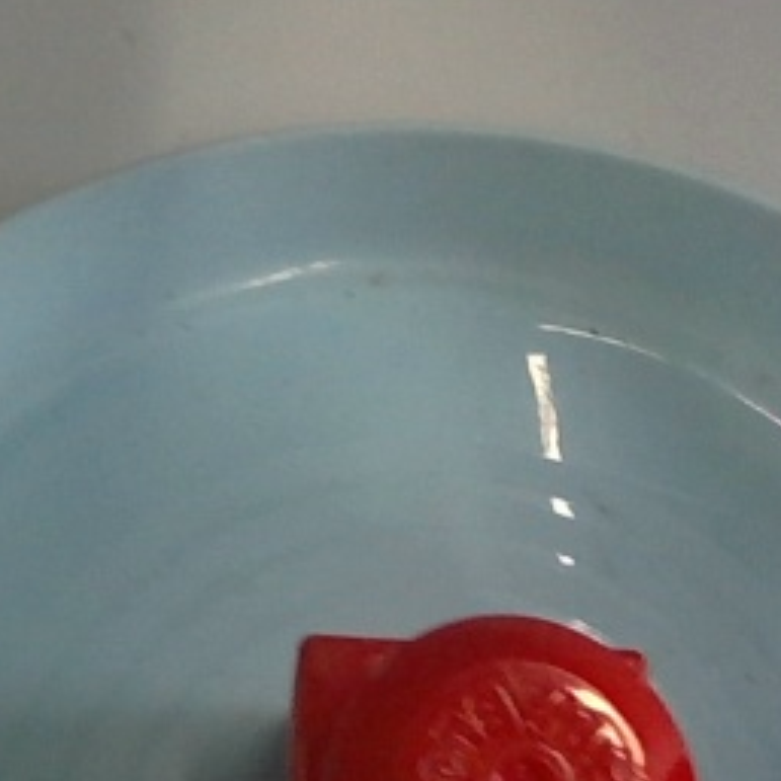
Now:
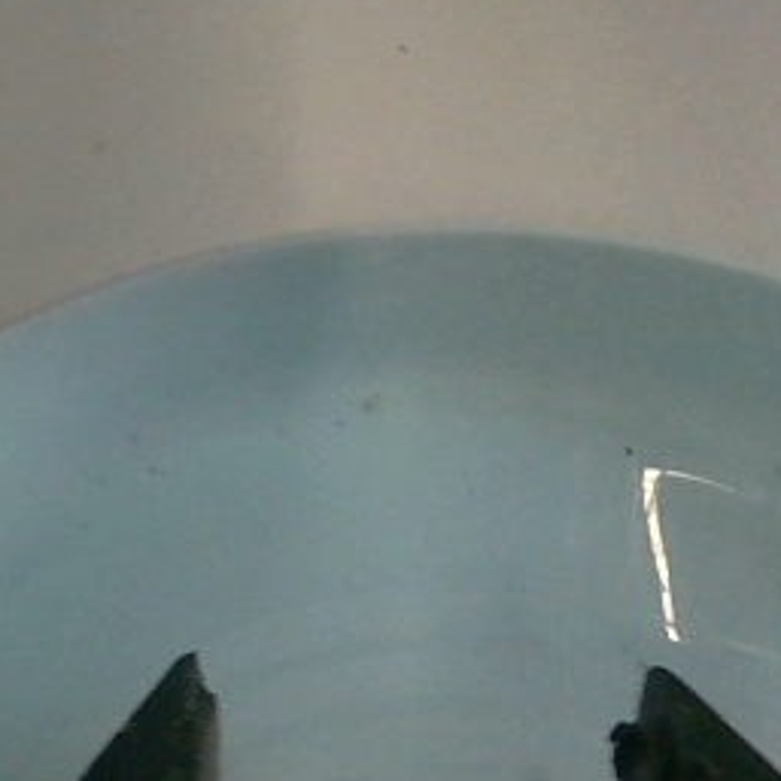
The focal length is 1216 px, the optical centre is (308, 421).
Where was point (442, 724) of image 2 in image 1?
[430, 547]
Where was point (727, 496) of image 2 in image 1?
[674, 373]
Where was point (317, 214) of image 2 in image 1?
[326, 111]
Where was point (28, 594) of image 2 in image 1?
[73, 425]
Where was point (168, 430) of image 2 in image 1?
[199, 290]
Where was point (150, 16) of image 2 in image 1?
out of view
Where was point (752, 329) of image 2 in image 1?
[704, 233]
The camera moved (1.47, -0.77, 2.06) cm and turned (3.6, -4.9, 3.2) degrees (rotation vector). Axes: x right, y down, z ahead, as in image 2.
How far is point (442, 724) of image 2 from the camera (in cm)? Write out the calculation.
Same point in image 1: (430, 547)
Lens distortion: small
Without the rotation = (430, 547) rotated by (-3.6, 4.9, -3.2) degrees = (547, 617)
Shift in y = 617 - 724 = -107 px
Pixels from centre = 617 - 421 = 196 px
Depth = (focal length * move down - pixels from centre * move ahead) / shift = (1216 * (-0.77) - 196 * 2.06) / (-107) = (-936.32 - 403.76) / (-107) = -1340.08 / (-107) = 12.5 cm
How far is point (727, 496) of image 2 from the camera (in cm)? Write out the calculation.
Same point in image 1: (674, 373)
Lens distortion: small
Without the rotation = (674, 373) rotated by (-3.6, 4.9, -3.2) degrees = (789, 425)
Shift in y = 425 - 496 = -71 px
Pixels from centre = 425 - 421 = 4 px
Depth = (focal length * move down - pixels from centre * move ahead) / shift = (1216 * (-0.77) - 4 * 2.06) / (-71) = (-936.32 - 8.24) / (-71) = -944.56 / (-71) = 13.3 cm
